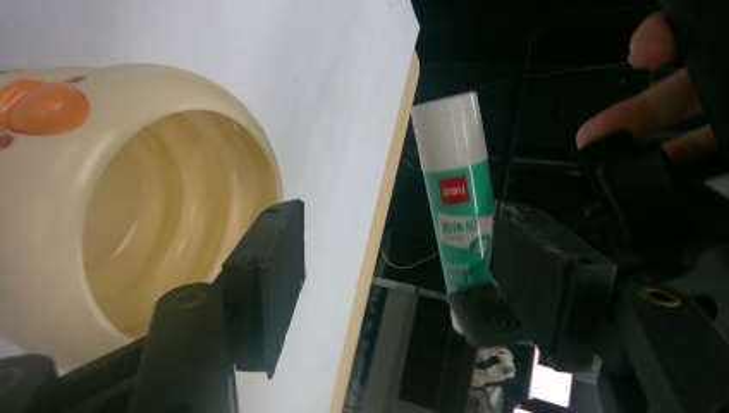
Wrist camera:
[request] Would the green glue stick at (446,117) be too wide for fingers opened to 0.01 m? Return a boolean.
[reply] true
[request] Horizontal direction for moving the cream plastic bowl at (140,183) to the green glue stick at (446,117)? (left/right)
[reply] right
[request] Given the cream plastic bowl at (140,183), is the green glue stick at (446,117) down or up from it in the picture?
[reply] up
